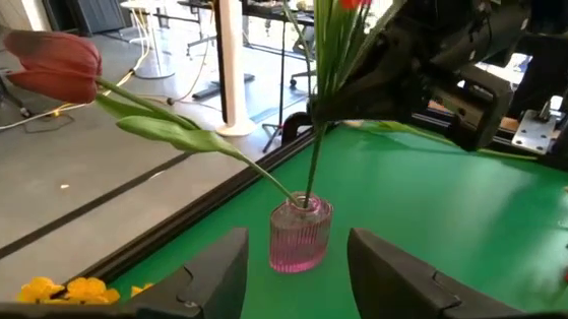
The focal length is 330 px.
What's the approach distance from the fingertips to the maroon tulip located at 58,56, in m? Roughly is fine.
0.08
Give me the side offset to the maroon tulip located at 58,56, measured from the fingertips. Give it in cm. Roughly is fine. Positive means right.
-12
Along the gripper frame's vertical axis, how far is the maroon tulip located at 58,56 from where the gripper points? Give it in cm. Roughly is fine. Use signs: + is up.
6
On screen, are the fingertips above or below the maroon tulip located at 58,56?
below
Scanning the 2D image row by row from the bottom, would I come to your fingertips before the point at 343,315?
no
